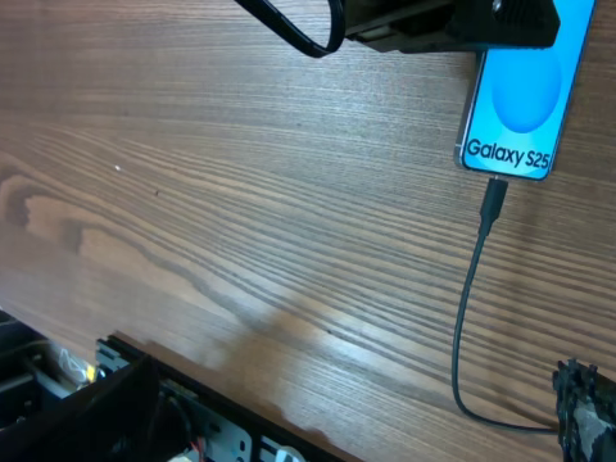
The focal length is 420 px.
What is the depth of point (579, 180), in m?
0.252
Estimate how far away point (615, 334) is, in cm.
25.3
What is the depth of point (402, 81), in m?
0.296
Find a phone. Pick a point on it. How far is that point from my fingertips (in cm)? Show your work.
Where the fingertips would meet: pixel (358, 382), depth ≈ 9.5 cm
Phone: pixel (519, 102), depth ≈ 23.0 cm
Forward = object depth − fingertip depth = 23.0 − 9.5 = 13.5 cm
Right of the fingertips ≈ 8.9 cm
Down from the fingertips ≈ -10.6 cm
Distance = √(forward² + right² + down²) = √(13.5² + 8.9² + (-10.6)²) = 19.3 cm
